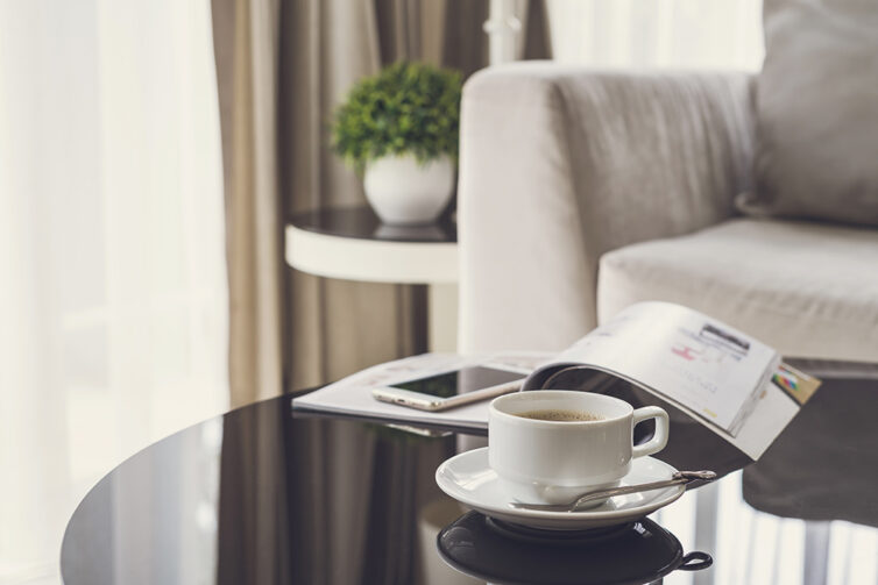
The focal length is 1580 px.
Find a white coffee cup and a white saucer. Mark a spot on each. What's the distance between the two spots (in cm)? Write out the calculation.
White coffee cup: pixel (565, 443), depth ≈ 90.8 cm
White saucer: pixel (496, 503), depth ≈ 93.2 cm
Offset in the image plane ≈ 5.4 cm
Depth offset = 93.2 − 90.8 = 2.4 cm
Total distance = √(offset in the image plane² + depth offset²) = √(5.4² + 2.4²) = 5.9 cm
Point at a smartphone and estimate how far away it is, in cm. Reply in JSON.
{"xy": [453, 387], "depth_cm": 120.6}
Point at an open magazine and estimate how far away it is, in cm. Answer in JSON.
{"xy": [610, 357], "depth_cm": 113.0}
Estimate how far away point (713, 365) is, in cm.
119.4
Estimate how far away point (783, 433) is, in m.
1.154
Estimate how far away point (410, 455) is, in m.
1.093
